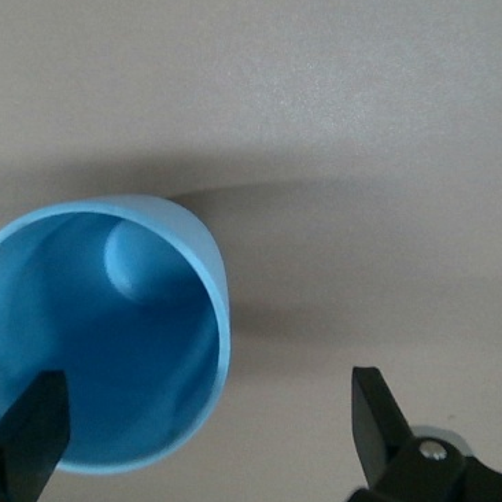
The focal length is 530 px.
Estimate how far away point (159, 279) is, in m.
0.26
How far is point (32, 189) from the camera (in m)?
0.25
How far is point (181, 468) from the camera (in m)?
0.26
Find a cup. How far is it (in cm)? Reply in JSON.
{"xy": [102, 290], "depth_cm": 24.8}
